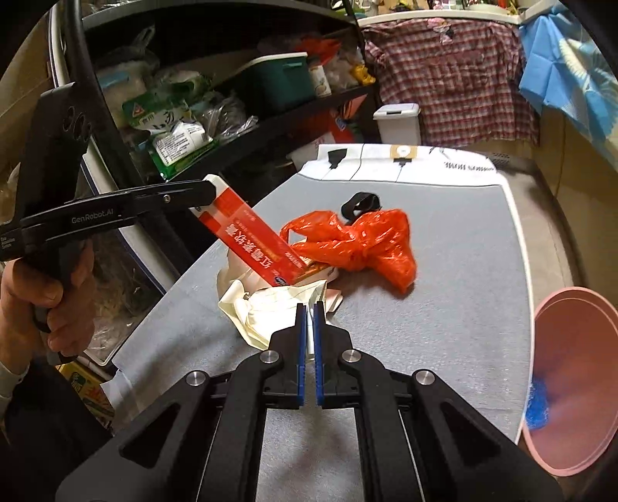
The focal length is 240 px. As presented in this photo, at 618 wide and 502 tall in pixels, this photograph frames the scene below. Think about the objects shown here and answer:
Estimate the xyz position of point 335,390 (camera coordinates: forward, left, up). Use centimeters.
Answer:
(6.5, -0.8, -4.3)

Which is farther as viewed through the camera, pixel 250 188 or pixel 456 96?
pixel 456 96

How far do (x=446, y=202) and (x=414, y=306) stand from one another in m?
0.195

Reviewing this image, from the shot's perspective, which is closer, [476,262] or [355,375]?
[355,375]

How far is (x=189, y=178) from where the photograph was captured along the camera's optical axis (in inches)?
13.45

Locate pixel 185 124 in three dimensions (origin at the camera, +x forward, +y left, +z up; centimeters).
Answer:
(35.6, 23.2, 24.4)

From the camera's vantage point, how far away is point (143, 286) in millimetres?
350

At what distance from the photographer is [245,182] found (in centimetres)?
63.7

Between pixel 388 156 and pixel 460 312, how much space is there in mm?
381

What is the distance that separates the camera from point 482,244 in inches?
9.10

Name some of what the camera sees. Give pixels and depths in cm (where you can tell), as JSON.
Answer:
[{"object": "crumpled orange plastic bag", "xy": [359, 247], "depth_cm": 22.8}, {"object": "crumpled cream paper", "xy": [270, 313]}, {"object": "pink bin", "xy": [576, 340]}]

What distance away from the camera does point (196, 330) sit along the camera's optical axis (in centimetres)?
26.9

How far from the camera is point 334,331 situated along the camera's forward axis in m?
0.096

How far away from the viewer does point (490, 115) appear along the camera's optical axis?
0.699 meters

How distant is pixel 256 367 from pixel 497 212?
35.4 centimetres

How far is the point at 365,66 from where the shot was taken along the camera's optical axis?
33.63 inches

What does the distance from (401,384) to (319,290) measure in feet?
0.282

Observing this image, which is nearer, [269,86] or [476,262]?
[476,262]
